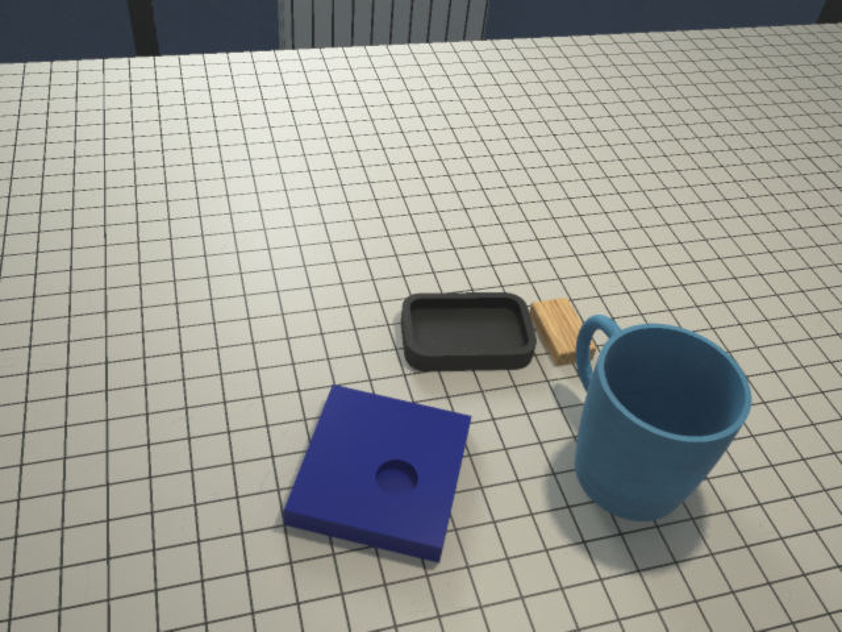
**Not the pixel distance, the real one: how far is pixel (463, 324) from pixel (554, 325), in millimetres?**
69

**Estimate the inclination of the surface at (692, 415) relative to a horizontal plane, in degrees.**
85

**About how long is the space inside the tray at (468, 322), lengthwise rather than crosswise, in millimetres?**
86

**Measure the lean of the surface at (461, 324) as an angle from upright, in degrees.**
90

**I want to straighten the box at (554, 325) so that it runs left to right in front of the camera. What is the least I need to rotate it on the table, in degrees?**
74

